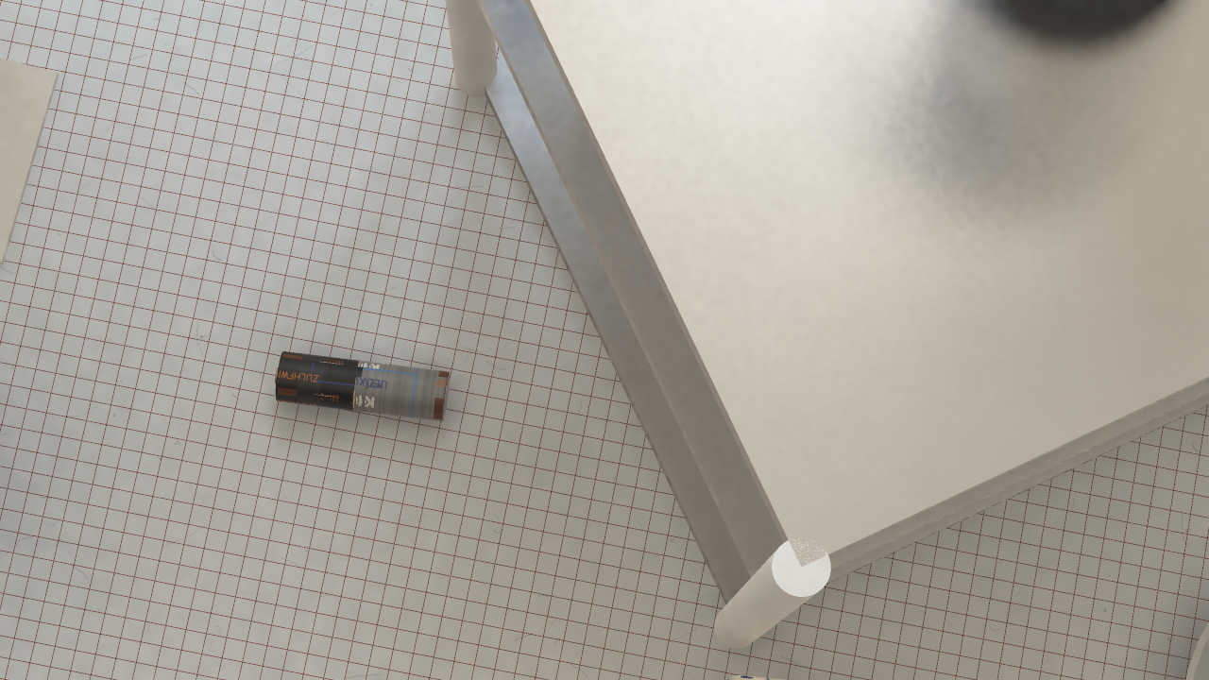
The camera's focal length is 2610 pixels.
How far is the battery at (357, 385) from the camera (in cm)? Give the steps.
True size: about 7.1 cm
Edges: (276, 375), (446, 396)
Size in pixels = sqrt((446 - 276)^2 + (396 - 375)^2) = 171 px
Depth = focal length * true size / size in pixels = 2610 * 7.1 / 171 = 108.4 cm
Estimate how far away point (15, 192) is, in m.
1.103
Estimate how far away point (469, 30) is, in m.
1.022
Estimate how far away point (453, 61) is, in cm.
108.4
